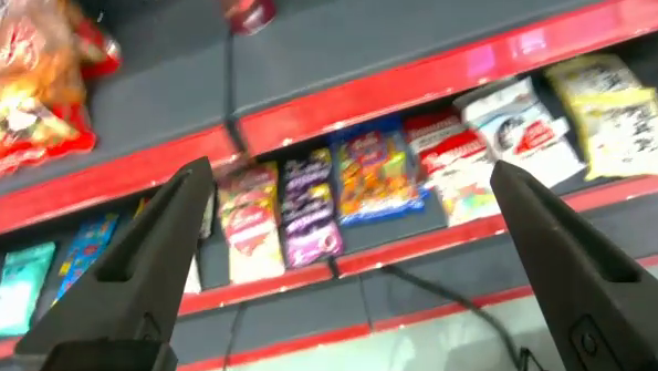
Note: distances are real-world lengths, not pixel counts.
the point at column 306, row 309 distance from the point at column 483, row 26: 0.885m
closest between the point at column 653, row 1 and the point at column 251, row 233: the point at column 653, row 1
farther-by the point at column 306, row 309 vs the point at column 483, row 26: 0.702m
